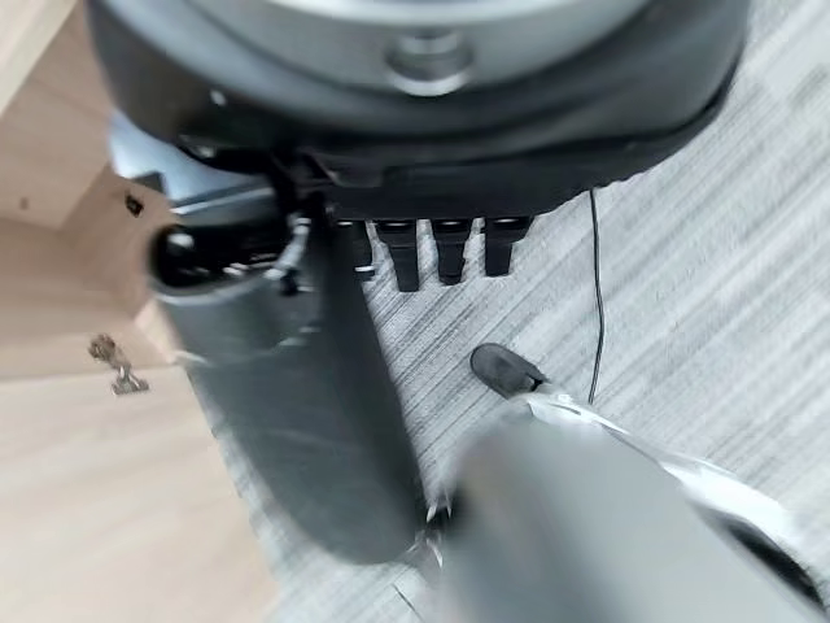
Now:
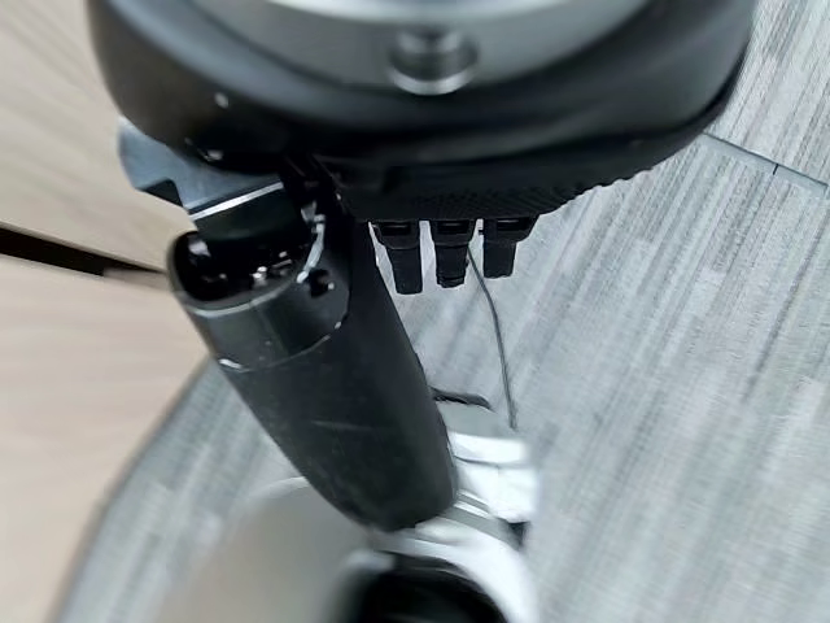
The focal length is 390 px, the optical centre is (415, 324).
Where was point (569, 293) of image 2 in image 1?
[718, 320]
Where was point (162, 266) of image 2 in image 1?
hidden
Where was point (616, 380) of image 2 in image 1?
[732, 424]
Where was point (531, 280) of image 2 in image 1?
[680, 293]
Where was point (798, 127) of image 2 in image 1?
out of view
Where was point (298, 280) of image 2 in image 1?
moved
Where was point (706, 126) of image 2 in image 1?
on the gripper
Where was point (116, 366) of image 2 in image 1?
hidden
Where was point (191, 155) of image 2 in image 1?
on the gripper
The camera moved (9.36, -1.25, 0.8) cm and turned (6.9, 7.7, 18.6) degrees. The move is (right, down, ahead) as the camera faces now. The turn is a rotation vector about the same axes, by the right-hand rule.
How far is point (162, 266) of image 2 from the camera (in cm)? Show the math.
Match in image 1: hidden, so can't triangulate
Estimated depth ≈ 52.8 cm
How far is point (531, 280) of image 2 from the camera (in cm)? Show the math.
Match in image 1: (680, 293)
Lens distortion: small
Corrected for the turn = (680, 293) rotated by (-6.9, -7.7, -18.6) degrees = (593, 272)
Parallax in x = 593 − 531 = 62 px
Pixels from centre = 593 − 415 = 178 px
Depth = (focal length × move right − pixels from centre × move ahead) / parallax = (390 × 9.36 − 178 × 0.8) / 62 = (3650.4 − 142.4) / 62 = 3508 / 62 = 56.6 cm
